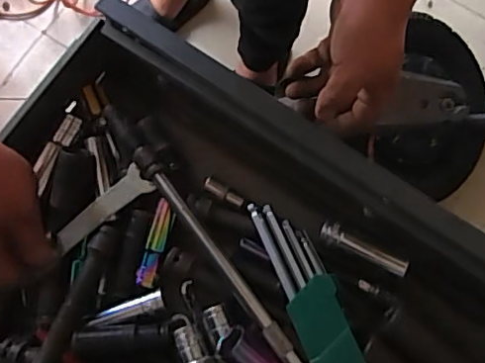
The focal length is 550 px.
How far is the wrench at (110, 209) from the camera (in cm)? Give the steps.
Edges: (60, 255), (143, 178)
Physical size parallel to the image plane ≈ 9.9 cm
Size in pixels = √((143 - 60)² + (255 - 178)²) = 113 px
Depth = focal length × physical size / size in pixels = 550 × 9.9 / 113 = 48.2 cm
